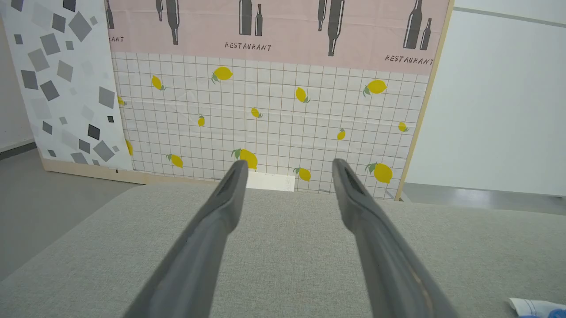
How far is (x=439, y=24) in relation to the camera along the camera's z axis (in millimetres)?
716

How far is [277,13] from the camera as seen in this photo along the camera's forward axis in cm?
74.7

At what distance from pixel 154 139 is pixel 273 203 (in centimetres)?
80.7

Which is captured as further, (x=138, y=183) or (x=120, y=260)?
(x=138, y=183)

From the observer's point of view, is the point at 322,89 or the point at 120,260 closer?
the point at 120,260

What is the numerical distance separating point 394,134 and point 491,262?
629 millimetres

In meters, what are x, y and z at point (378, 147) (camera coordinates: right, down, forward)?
(0.400, -0.012, 0.883)

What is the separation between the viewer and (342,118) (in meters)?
0.857

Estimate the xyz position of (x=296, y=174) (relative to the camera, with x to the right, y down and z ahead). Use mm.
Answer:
(69, 104, 967)

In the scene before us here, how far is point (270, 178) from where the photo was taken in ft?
3.072

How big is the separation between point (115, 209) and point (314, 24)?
0.780 m

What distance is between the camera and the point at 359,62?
781 mm

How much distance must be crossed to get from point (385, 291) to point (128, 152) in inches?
47.65

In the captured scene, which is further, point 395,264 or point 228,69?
point 228,69

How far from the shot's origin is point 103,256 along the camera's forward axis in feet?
0.907

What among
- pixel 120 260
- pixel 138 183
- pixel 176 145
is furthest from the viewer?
pixel 138 183

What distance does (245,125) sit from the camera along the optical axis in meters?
0.907

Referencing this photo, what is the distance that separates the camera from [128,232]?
0.321 meters

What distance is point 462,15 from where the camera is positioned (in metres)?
0.840

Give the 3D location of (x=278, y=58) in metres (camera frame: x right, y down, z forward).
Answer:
(-0.006, -0.341, 0.800)

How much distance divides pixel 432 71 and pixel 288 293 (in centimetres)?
87.5

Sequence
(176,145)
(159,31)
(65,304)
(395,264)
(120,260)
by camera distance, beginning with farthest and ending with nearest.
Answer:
1. (176,145)
2. (159,31)
3. (120,260)
4. (65,304)
5. (395,264)

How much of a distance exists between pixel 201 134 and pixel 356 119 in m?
0.652
